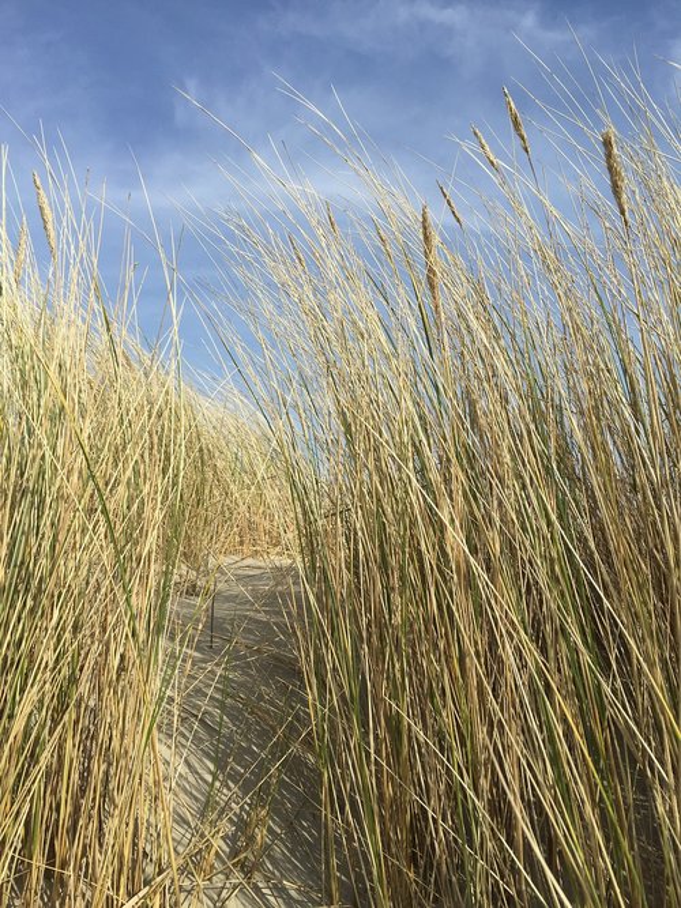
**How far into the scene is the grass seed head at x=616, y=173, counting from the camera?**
The distance from the camera to the grass seed head at x=616, y=173 is 197 cm.

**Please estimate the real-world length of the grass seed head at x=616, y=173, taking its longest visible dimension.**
Taking its longest dimension, the grass seed head at x=616, y=173 measures about 15 cm.

